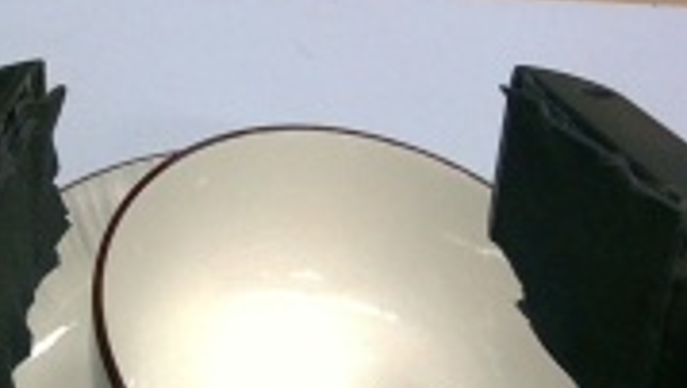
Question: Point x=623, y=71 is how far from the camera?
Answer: 42.6 cm.

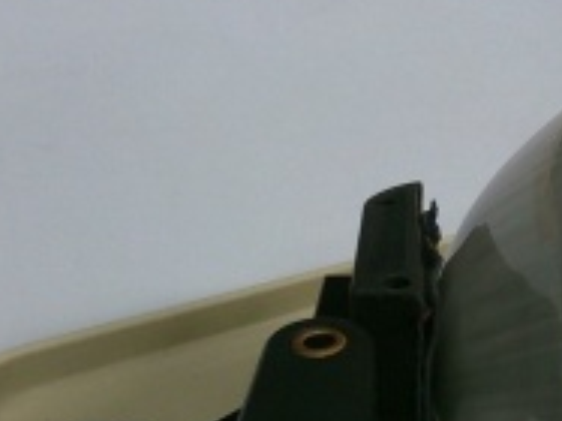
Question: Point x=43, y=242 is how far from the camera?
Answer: 22.3 cm.

